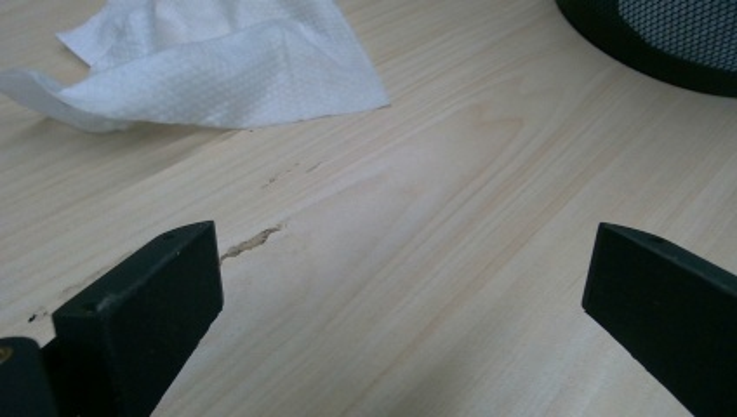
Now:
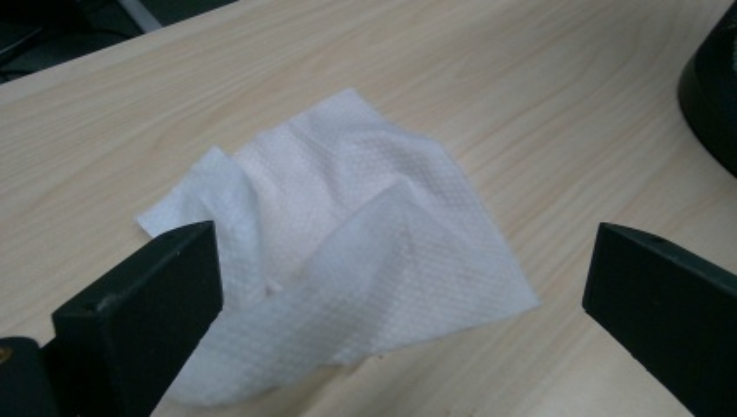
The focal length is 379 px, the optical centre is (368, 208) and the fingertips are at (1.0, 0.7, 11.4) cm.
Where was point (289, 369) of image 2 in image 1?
[162, 108]
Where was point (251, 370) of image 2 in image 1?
[127, 98]
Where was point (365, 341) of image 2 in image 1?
[237, 115]
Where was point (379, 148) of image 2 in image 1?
out of view
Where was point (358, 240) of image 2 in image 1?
[239, 44]
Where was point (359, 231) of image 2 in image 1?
[242, 40]
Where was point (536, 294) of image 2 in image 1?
[389, 99]
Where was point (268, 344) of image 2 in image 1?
[143, 83]
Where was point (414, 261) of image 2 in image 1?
[288, 68]
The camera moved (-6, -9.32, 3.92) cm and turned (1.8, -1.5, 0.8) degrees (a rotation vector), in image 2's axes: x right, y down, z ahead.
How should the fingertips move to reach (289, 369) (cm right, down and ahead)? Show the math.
In image 1: (162, 108)
Lens distortion: small
Without the rotation = (162, 108) rotated by (-1.8, 1.5, -0.8) degrees = (175, 125)
Disparity in y = 125 - 369 = -244 px
Pixels from centre = 125 - 208 = -83 px
Depth = (focal length * move down - pixels from centre * move ahead) / disparity = (379 * (-9.32) - (-83) * 3.92) / (-244) = (-3532.28 - (-325.36)) / (-244) = -3206.92 / (-244) = 13.1 cm
Right of the camera = (x - centre x) * depth / focal length = (289 - 368) * 13.1 / 379 = -2.7 cm
Down from the camera = (y - centre y) * depth / focal length = (369 - 208) * 13.1 / 379 = 5.6 cm
Offset = (right, down, depth) - fingertips = (-2.7, 5.6, 13.1) - (1.0, 0.7, 11.4) = (-3.7, 4.9, 1.7) cm
Is that point where the fingertips would close? no
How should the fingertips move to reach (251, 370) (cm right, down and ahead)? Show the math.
In image 1: (127, 98)
Lens distortion: small
Without the rotation = (127, 98) rotated by (-1.8, 1.5, -0.8) degrees = (141, 116)
Disparity in y = 116 - 370 = -254 px
Pixels from centre = 116 - 208 = -92 px
Depth = (focal length * move down - pixels from centre * move ahead) / disparity = (379 * (-9.32) - (-92) * 3.92) / (-254) = (-3532.28 - (-360.64)) / (-254) = -3171.64 / (-254) = 12.5 cm
Right of the camera = (x - centre x) * depth / focal length = (251 - 368) * 12.5 / 379 = -3.9 cm
Down from the camera = (y - centre y) * depth / focal length = (370 - 208) * 12.5 / 379 = 5.3 cm
Offset = (right, down, depth) - fingertips = (-3.9, 5.3, 12.5) - (1.0, 0.7, 11.4) = (-4.9, 4.6, 1.1) cm
Is that point where the fingertips would close? no
